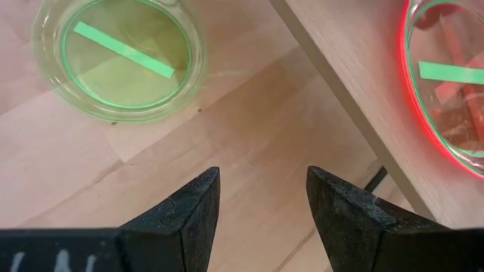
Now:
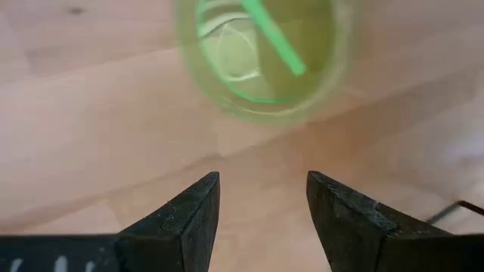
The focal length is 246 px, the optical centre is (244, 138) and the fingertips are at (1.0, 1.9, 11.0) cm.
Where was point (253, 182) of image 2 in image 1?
[166, 175]
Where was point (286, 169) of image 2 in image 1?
[195, 154]
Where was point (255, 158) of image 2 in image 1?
[158, 154]
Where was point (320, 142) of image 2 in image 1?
[219, 122]
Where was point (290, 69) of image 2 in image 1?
[159, 74]
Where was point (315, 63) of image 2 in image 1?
[182, 64]
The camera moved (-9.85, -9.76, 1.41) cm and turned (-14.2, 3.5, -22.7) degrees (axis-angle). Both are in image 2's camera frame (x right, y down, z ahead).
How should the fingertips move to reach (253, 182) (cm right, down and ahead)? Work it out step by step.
Same point in image 1: (166, 175)
Lens distortion: small
Without the rotation = (166, 175) rotated by (14.2, -3.5, 22.7) degrees = (152, 78)
Disparity in y = 78 - 182 = -104 px
Pixels from centre = 78 - 138 = -60 px
Depth = (focal length * move down - pixels from centre * move ahead) / disparity = (246 * (-9.76) - (-60) * 1.41) / (-104) = (-2400.96 - (-84.6)) / (-104) = -2316.36 / (-104) = 22.3 cm
Right of the camera = (x - centre x) * depth / focal length = (253 - 244) * 22.3 / 246 = 0.8 cm
Down from the camera = (y - centre y) * depth / focal length = (182 - 138) * 22.3 / 246 = 4.0 cm
Offset = (right, down, depth) - fingertips = (0.8, 4.0, 22.3) - (1.0, 1.9, 11.0) = (-0.2, 2.1, 11.3) cm
Between the fingers? no
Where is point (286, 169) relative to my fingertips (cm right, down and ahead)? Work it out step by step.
Same point in image 1: (195, 154)
Lens distortion: small
Without the rotation = (195, 154) rotated by (14.2, -3.5, 22.7) degrees = (188, 70)
Disparity in y = 70 - 169 = -99 px
Pixels from centre = 70 - 138 = -68 px
Depth = (focal length * move down - pixels from centre * move ahead) / disparity = (246 * (-9.76) - (-68) * 1.41) / (-99) = (-2400.96 - (-95.88)) / (-99) = -2305.08 / (-99) = 23.3 cm
Right of the camera: about 4.1 cm
Down from the camera: about 3.0 cm
Offset = (right, down, depth) - fingertips = (4.1, 3.0, 23.3) - (1.0, 1.9, 11.0) = (3.1, 1.1, 12.3) cm
Between the fingers? no
